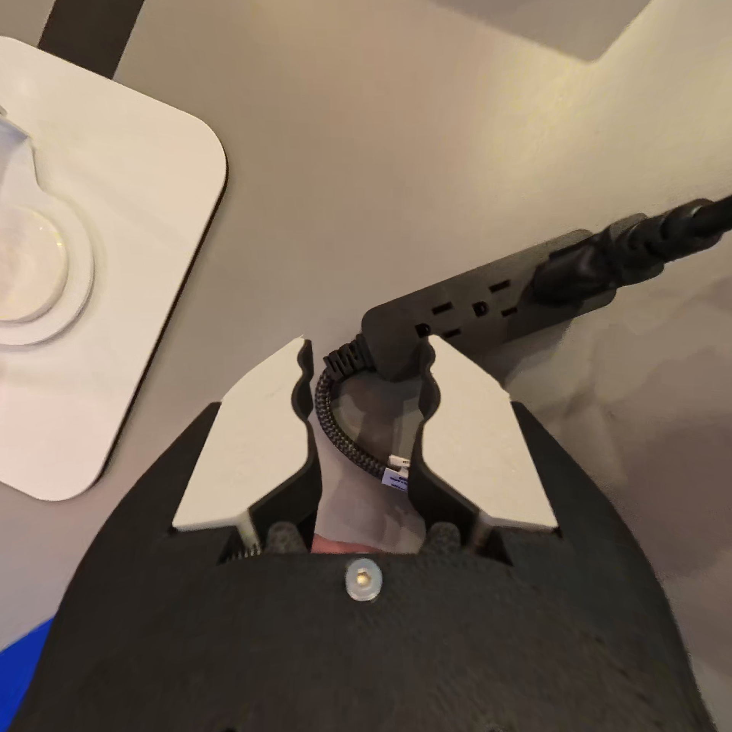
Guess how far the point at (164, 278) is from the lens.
0.169 m.

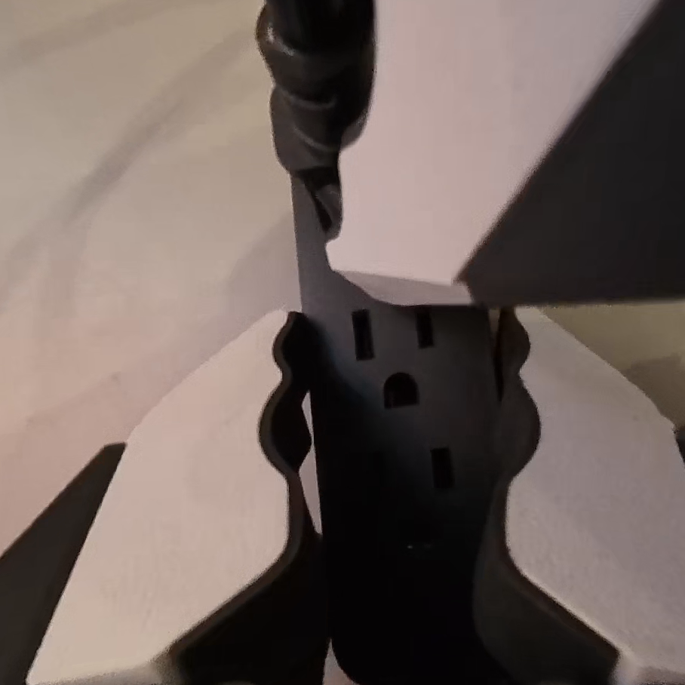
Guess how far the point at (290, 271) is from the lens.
0.159 m.

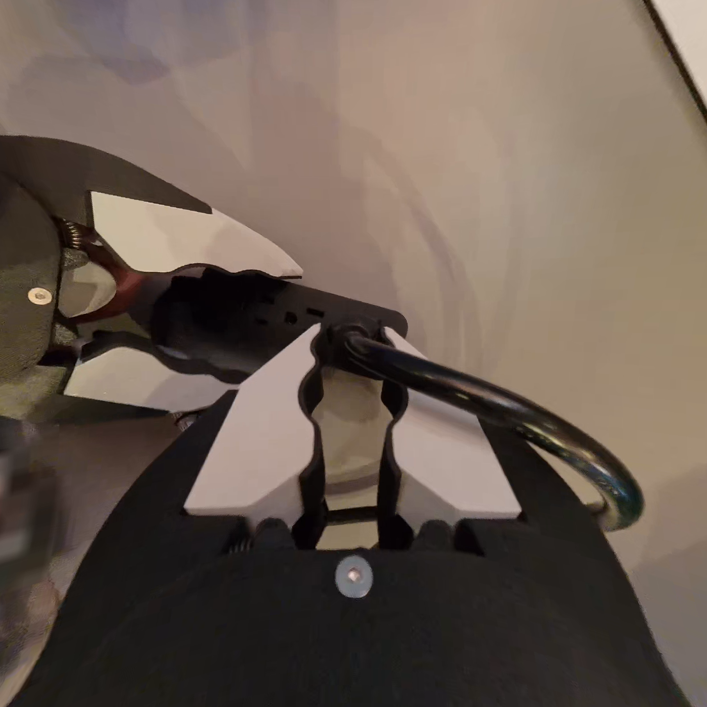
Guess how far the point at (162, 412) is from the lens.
0.149 m.

